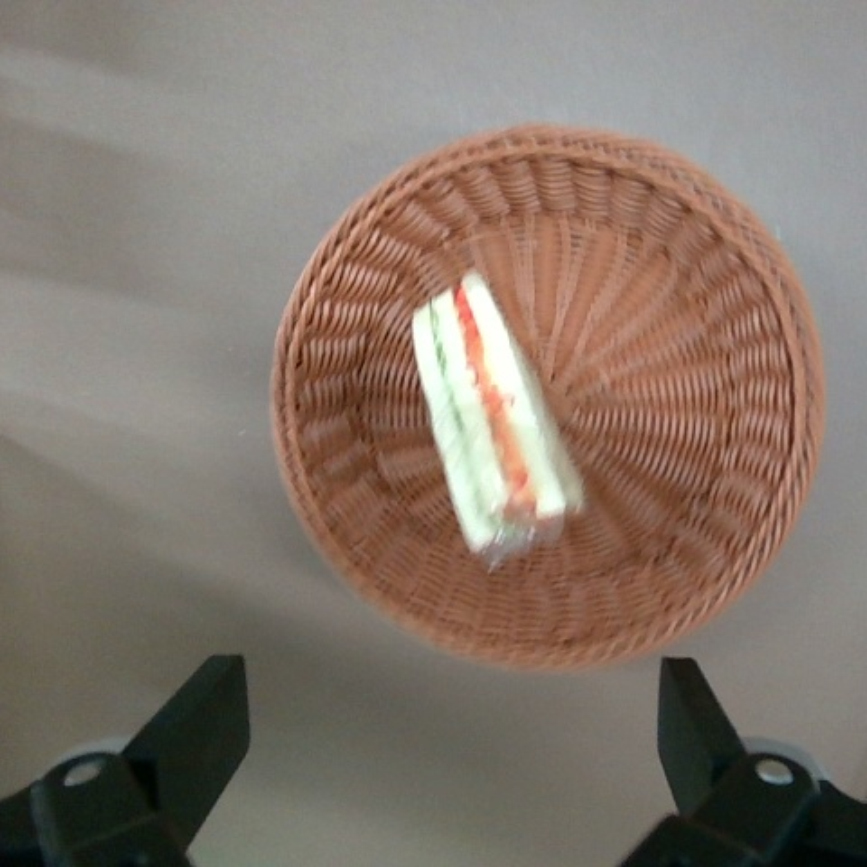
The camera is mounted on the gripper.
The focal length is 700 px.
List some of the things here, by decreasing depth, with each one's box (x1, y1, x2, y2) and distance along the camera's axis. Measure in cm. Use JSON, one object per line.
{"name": "brown wicker basket", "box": [273, 126, 824, 668], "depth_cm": 39.6}
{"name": "wrapped sandwich", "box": [412, 273, 583, 565], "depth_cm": 31.2}

